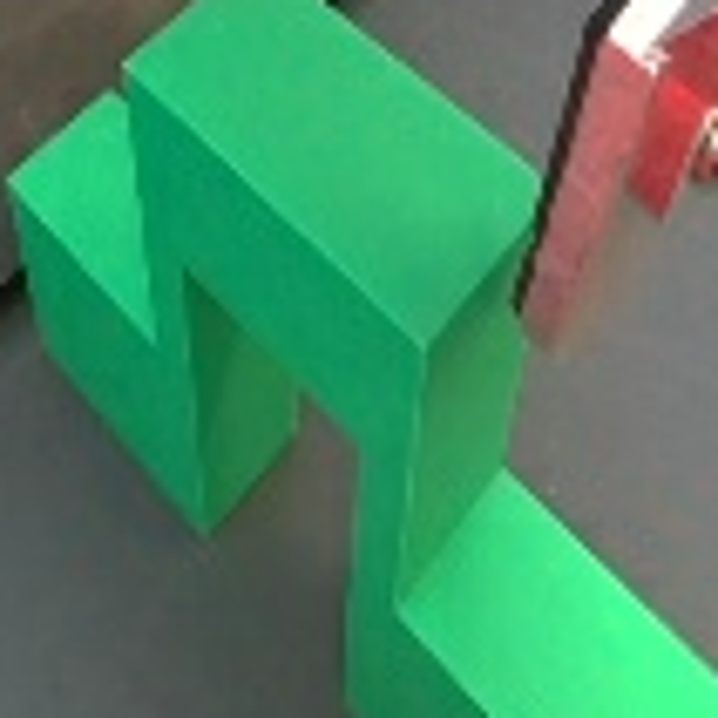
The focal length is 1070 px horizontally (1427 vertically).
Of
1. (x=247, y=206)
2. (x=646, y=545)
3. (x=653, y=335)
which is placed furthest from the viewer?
(x=653, y=335)

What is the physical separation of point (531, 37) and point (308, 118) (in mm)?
180

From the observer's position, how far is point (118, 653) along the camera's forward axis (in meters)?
0.225

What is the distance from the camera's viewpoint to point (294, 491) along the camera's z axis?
0.246 m

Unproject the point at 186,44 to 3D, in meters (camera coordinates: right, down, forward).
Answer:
(-0.027, -0.038, 0.165)

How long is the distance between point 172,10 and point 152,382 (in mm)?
99

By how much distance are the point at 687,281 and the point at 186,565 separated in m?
0.139

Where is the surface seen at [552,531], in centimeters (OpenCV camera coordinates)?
(3.3, 2.2, 19.3)

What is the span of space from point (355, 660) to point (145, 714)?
0.151ft

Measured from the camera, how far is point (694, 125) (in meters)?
0.116

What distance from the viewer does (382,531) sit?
173 millimetres

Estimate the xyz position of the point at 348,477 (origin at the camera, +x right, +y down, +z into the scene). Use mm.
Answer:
(-3, 20, 248)

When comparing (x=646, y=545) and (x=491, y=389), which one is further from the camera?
(x=646, y=545)

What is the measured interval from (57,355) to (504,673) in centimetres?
12.8

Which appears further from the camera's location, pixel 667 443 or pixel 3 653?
pixel 667 443

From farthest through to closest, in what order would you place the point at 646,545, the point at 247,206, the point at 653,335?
the point at 653,335 > the point at 646,545 > the point at 247,206

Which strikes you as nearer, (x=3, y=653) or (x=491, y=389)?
(x=491, y=389)

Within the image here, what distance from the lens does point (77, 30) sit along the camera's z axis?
265 millimetres

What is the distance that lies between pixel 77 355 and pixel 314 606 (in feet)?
0.229

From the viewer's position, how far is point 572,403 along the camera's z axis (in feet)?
0.856

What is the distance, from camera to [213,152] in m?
0.155

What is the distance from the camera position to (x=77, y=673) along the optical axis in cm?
22.3

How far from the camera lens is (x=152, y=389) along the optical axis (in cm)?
21.8
